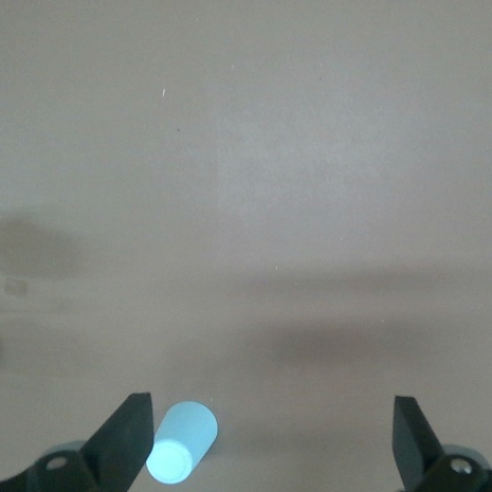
Quick check: width of the light blue cup? Tell me briefly. Answer: 0.065 m
